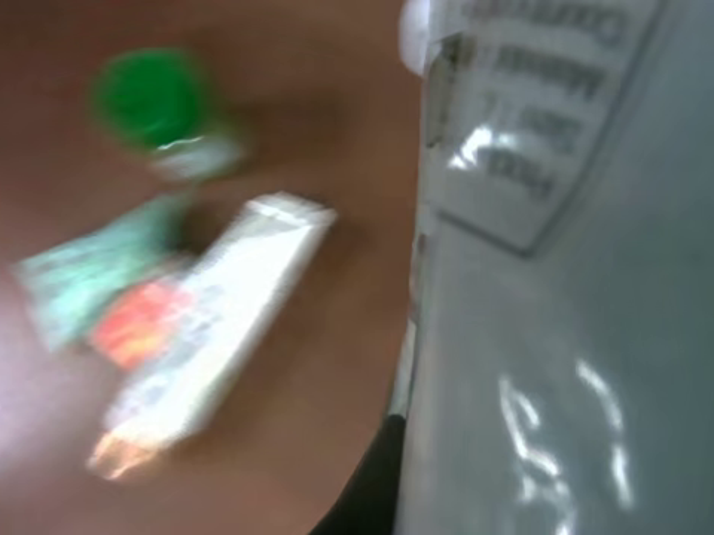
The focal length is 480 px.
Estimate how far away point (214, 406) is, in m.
0.358
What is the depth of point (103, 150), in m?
0.416
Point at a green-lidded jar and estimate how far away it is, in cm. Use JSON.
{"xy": [156, 110], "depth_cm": 32.5}
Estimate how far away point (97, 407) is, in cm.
36.2
